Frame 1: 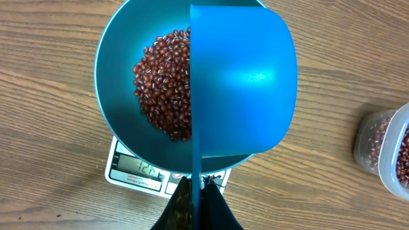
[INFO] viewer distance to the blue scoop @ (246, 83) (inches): 3.4
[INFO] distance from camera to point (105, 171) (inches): 10.2
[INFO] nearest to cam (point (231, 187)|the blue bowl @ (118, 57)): blue bowl @ (118, 57)
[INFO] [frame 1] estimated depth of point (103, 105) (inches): 6.7
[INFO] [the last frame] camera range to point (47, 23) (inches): 10.0
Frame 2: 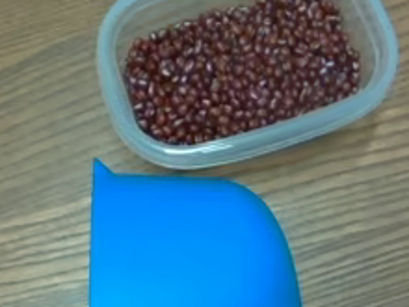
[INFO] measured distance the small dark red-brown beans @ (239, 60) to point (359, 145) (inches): 3.9
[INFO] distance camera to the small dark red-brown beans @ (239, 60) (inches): 14.6
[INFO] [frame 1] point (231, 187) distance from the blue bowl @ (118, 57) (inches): 8.5
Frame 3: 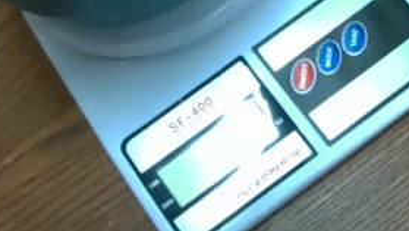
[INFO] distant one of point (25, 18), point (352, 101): point (25, 18)
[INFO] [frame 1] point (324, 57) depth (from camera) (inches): 11.2
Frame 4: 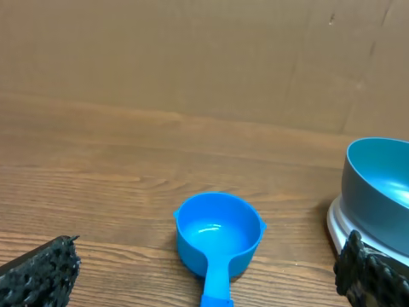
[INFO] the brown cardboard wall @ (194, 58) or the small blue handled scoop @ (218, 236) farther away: brown cardboard wall
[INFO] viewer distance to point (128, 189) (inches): 14.7
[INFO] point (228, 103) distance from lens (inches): 23.8
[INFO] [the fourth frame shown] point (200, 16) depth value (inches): 20.6
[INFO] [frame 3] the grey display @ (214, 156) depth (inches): 8.1
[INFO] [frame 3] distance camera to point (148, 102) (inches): 8.5
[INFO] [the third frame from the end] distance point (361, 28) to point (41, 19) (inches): 8.7
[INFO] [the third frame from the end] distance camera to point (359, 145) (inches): 15.9
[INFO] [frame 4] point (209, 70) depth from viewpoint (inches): 22.5
